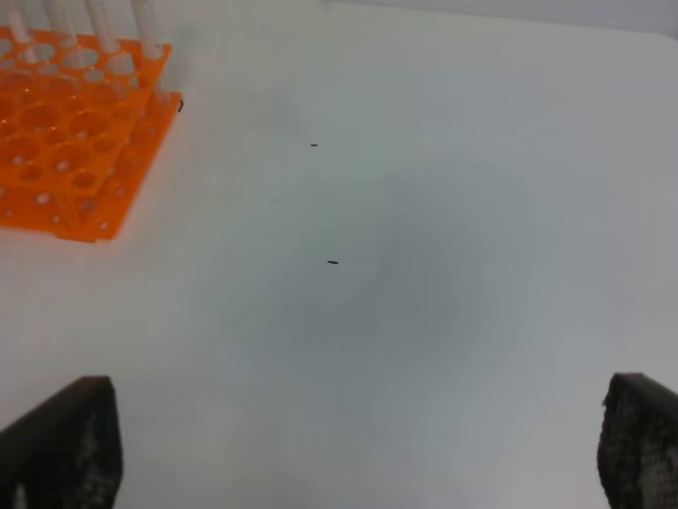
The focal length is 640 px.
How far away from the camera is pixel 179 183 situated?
1.593 ft

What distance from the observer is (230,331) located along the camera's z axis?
15.87 inches

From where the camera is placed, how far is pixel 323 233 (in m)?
0.454

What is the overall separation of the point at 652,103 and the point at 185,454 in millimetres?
462

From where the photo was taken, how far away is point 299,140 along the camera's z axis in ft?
1.695

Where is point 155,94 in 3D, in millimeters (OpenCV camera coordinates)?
(-137, -124, 487)

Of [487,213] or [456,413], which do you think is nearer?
[456,413]

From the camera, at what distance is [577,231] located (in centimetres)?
45.5

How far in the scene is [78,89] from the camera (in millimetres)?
461

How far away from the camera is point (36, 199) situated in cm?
43.6

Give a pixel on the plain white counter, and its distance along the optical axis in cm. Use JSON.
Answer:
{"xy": [404, 265], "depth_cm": 43.6}

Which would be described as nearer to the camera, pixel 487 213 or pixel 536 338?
pixel 536 338

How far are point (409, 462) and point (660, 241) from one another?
0.244 m

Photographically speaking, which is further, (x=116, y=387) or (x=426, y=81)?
(x=426, y=81)

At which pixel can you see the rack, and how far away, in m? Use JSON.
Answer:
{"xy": [65, 148], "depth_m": 0.432}

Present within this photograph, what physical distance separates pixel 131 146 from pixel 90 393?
15.54 inches

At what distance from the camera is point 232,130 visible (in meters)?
0.524

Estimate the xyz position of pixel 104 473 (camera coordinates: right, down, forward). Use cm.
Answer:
(-4.0, 3.7, 11.1)

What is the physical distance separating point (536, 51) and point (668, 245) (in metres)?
0.236
